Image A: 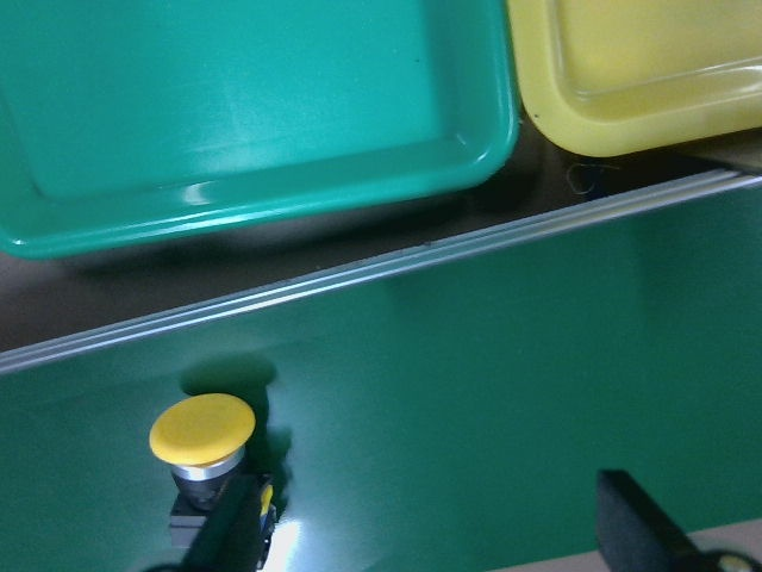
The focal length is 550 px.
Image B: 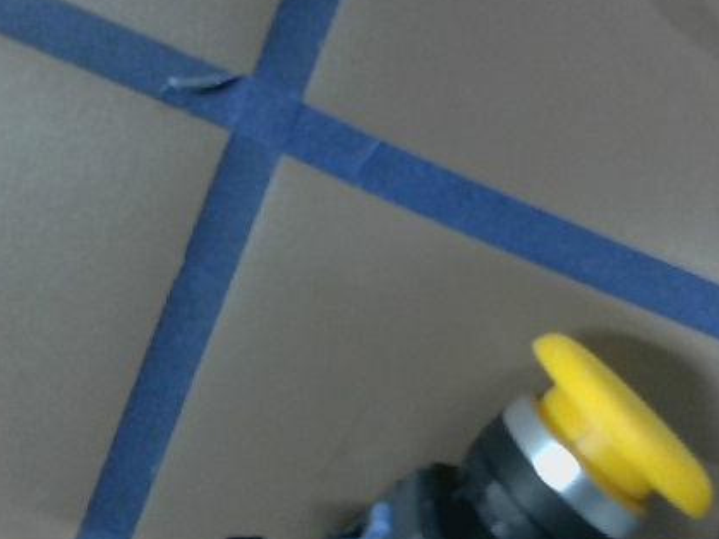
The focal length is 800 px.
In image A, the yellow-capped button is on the left.
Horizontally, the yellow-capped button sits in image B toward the right.
